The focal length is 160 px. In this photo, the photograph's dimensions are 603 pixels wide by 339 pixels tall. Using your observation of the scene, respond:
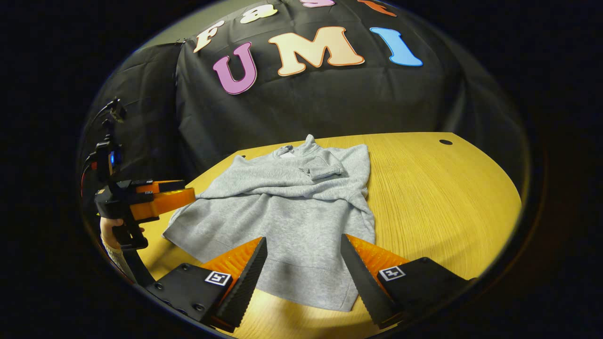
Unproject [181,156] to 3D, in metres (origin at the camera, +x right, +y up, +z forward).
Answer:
(-0.850, 0.138, 0.798)

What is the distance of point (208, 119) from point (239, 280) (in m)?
0.926

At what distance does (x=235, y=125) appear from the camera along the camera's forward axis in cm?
69.9

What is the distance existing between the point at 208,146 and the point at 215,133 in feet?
0.394

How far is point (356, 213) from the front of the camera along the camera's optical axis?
218 millimetres

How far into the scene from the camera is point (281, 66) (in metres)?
0.489

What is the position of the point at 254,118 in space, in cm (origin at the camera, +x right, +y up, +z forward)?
(-23.0, 30.1, 66.1)

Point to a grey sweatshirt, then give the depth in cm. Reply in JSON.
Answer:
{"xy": [292, 207], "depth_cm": 27.1}

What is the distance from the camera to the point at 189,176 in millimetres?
875

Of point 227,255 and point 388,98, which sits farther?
point 388,98

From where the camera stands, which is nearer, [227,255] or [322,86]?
[227,255]

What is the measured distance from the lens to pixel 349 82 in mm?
473

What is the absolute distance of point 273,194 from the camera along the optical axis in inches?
12.68

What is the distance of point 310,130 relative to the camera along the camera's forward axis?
0.641 meters

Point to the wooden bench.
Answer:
[447,197]

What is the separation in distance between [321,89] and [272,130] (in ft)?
1.018

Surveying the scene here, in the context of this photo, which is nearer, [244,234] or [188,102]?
[244,234]

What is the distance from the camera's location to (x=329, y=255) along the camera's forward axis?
152 mm

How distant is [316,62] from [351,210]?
62.1 cm
